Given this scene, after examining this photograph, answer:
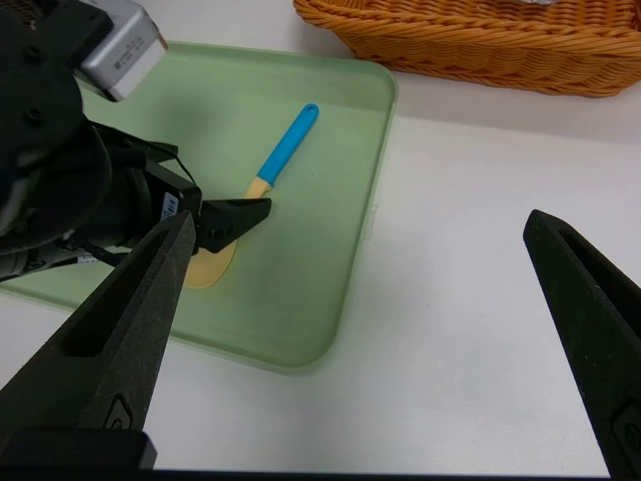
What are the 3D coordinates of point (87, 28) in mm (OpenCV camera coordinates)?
(-108, -99, 200)

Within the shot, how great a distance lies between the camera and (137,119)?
0.408 metres

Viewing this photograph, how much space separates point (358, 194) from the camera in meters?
0.347

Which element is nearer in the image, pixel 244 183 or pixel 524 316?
pixel 524 316

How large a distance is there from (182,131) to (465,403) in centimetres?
32.3

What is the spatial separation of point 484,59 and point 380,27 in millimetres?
89

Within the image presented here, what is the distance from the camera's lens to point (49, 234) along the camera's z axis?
17.6 cm

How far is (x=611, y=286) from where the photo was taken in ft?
0.282

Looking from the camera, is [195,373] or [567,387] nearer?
[567,387]

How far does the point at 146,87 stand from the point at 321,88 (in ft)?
0.572

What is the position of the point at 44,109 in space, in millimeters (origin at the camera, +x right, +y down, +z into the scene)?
(-102, -48, 159)

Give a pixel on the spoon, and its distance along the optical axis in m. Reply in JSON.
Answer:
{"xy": [281, 150], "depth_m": 0.352}

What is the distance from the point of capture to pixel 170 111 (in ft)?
1.333

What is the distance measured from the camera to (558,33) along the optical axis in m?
0.272

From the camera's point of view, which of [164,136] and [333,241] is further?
[164,136]

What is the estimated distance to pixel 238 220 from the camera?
0.280m

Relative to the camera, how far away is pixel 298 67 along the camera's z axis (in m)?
0.400

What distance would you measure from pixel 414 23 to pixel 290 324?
0.226m
